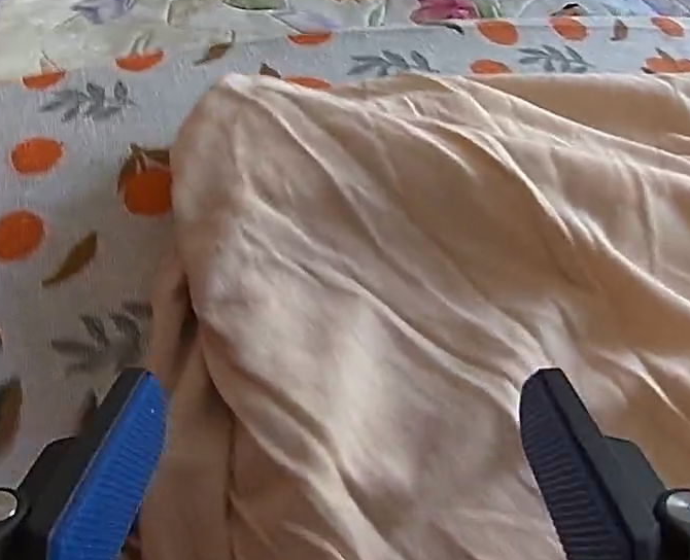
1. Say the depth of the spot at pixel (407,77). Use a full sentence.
Measured from the camera, the spot at pixel (407,77) is 23.2cm away.
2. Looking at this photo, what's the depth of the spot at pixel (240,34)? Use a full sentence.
The distance between the camera and the spot at pixel (240,34) comes out to 68.8cm.
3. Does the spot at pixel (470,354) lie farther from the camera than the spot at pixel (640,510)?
yes
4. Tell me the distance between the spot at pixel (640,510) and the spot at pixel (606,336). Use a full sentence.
The 3D distance between the spot at pixel (640,510) and the spot at pixel (606,336) comes to 9.7cm.
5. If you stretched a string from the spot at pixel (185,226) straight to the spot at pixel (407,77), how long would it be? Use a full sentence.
In the real scene, the spot at pixel (185,226) and the spot at pixel (407,77) are separated by 11.3cm, point to point.
